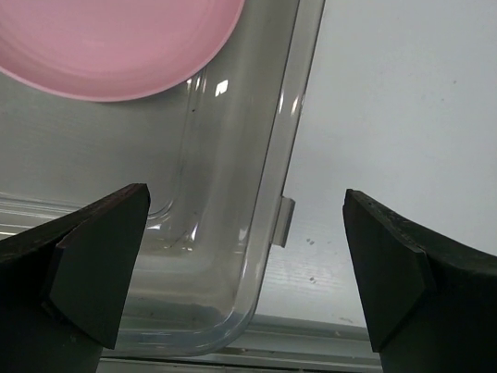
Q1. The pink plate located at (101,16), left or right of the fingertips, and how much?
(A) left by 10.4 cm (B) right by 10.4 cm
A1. A

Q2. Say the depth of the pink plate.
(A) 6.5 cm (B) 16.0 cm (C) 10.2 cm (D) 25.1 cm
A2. D

